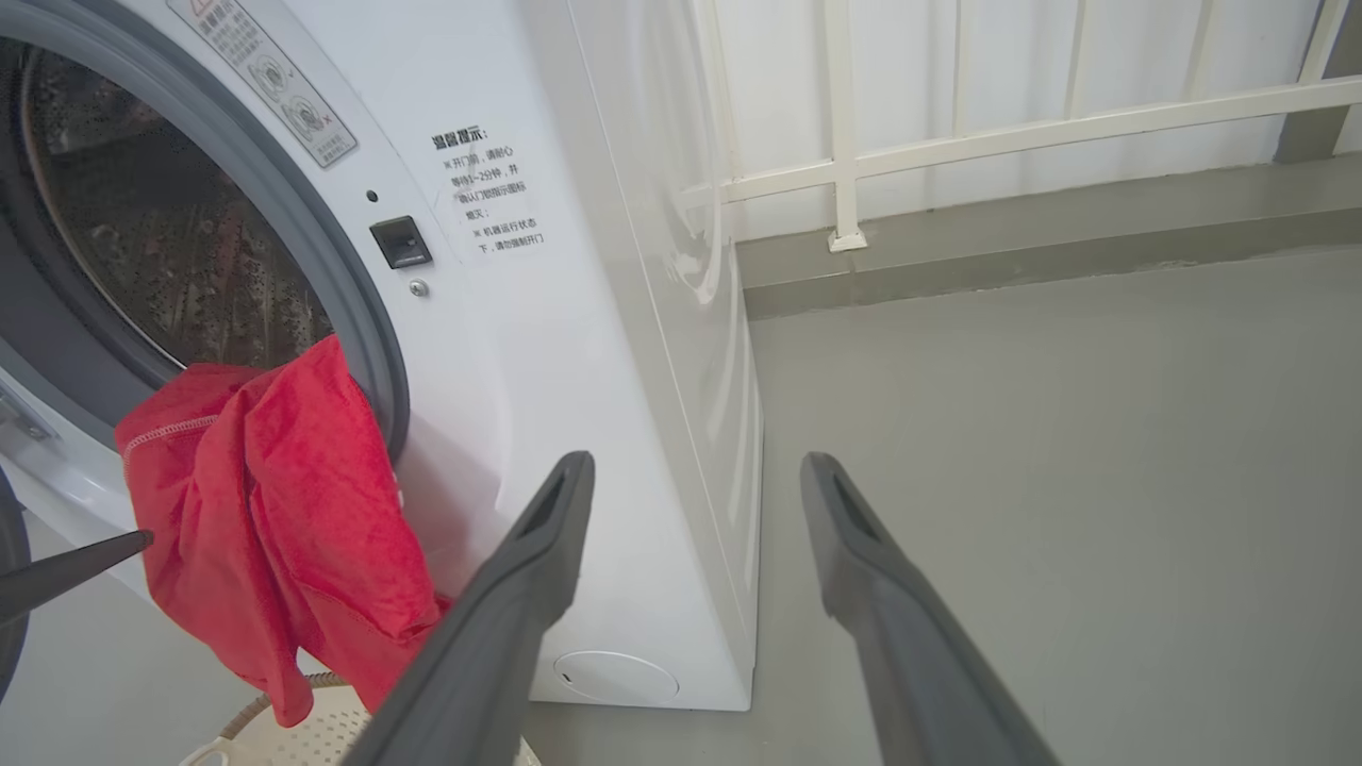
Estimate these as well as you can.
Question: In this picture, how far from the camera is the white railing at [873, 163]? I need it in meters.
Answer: 0.901 meters

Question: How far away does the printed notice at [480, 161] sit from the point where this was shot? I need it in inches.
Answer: 7.2 inches

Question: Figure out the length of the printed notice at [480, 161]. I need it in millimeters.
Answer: 45 millimeters

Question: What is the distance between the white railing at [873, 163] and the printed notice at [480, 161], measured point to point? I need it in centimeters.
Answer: 87.8 centimeters

